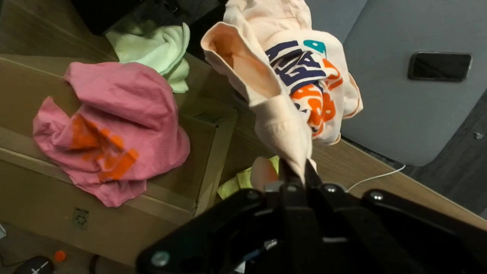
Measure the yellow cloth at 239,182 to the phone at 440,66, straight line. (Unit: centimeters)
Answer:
Approximately 65.5cm.
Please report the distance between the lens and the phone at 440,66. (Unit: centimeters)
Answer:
Approximately 79.1cm.
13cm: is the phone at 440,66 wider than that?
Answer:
No.
